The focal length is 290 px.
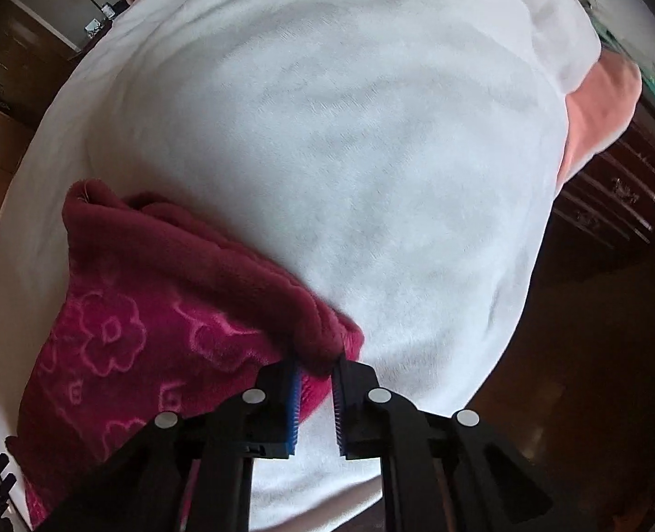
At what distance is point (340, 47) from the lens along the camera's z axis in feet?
0.502

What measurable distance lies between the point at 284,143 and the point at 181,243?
8.2 cm

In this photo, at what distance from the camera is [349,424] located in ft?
0.237

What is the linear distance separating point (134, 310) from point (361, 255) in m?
0.121

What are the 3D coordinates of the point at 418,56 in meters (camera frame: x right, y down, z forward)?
(0.066, -0.150, 0.156)

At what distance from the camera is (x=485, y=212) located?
0.594 ft

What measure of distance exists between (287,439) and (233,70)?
7.92 inches

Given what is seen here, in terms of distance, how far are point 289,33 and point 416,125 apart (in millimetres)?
112

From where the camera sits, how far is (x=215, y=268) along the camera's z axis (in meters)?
0.115

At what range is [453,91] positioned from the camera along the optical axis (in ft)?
0.529

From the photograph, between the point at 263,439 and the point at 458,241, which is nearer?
the point at 263,439

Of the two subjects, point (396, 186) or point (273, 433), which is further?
point (396, 186)

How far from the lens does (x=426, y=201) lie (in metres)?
0.163

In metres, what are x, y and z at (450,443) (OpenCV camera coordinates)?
(0.035, 0.049, 0.064)

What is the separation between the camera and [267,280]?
11.8 cm

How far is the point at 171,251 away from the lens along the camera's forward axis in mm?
109

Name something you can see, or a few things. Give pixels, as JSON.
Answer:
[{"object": "pants", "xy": [146, 338]}]
